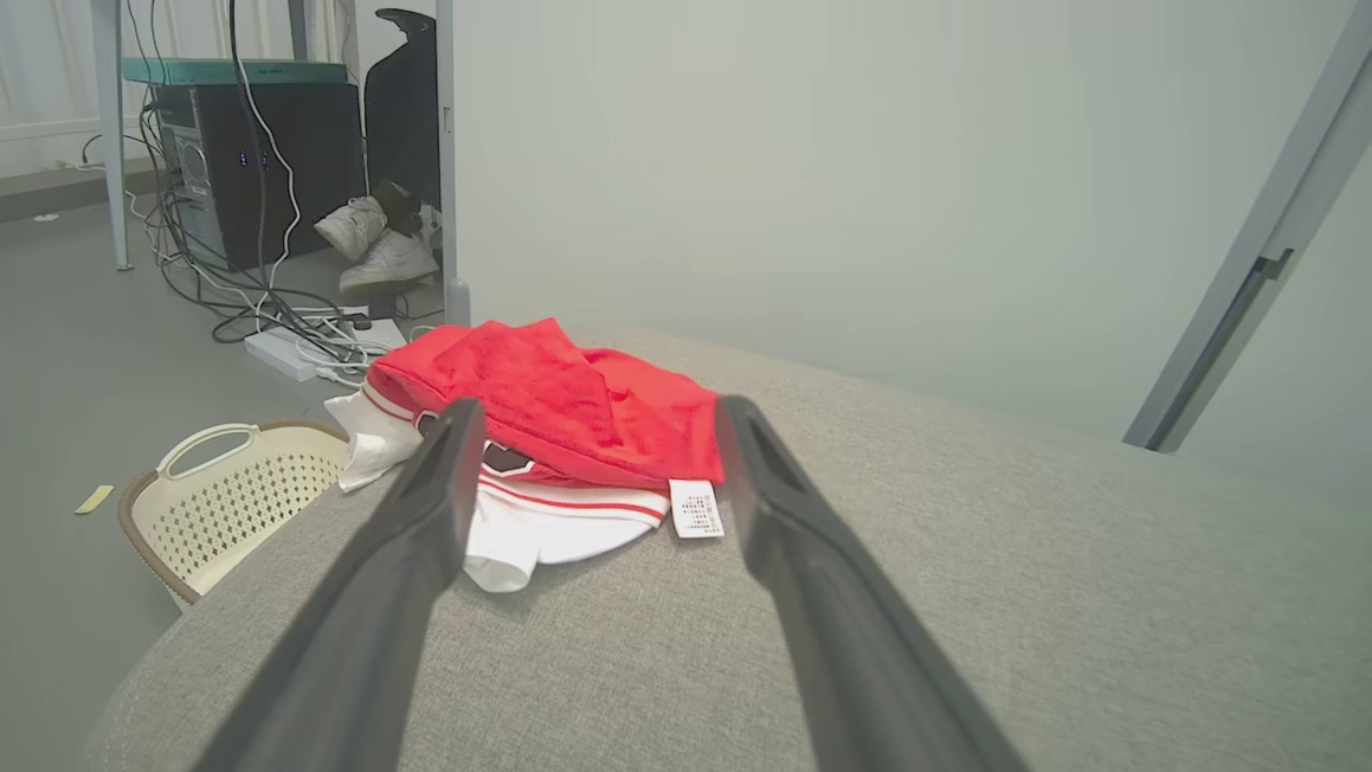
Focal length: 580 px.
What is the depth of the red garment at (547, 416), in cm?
30.6
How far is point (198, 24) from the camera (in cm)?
192.0
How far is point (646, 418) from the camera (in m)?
0.318
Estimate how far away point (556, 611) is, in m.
0.263
